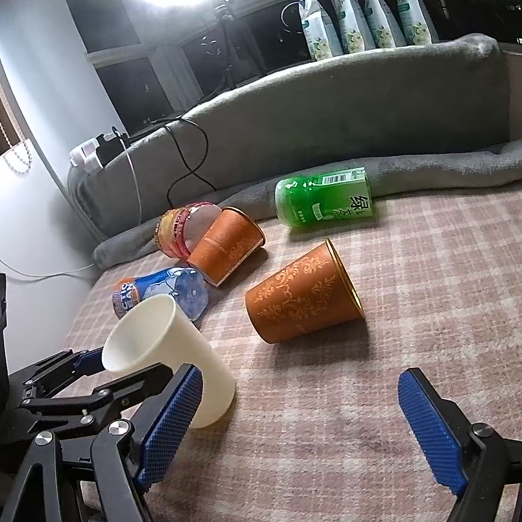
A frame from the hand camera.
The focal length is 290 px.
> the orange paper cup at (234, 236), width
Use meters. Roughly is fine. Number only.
0.06
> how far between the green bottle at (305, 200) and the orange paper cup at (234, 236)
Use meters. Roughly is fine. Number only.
0.09
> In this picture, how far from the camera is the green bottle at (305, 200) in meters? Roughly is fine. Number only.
0.33
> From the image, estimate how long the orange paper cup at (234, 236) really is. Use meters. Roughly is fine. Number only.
0.08
